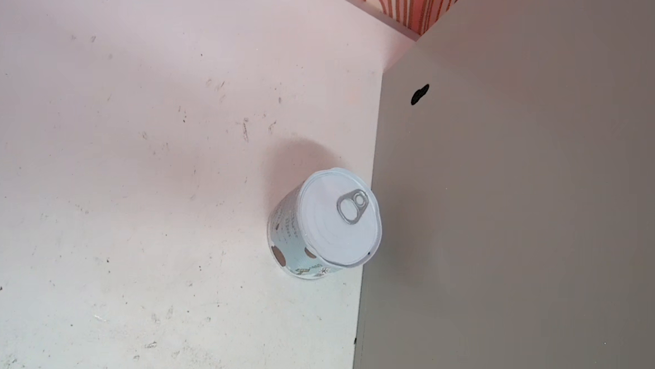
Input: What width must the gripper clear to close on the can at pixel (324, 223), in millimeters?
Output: 94 mm
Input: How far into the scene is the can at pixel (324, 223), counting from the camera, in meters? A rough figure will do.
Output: 0.28 m
